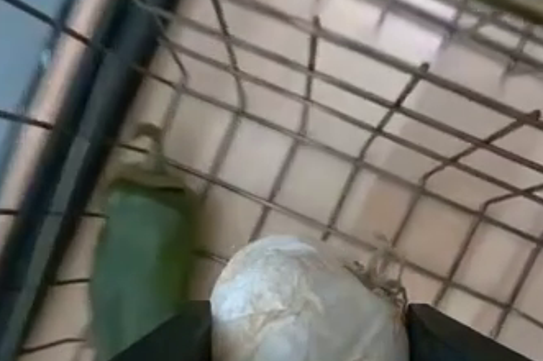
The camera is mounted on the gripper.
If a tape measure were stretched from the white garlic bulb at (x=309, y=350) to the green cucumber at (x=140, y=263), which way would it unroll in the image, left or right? Left.
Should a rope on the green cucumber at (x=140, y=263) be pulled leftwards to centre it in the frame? No.
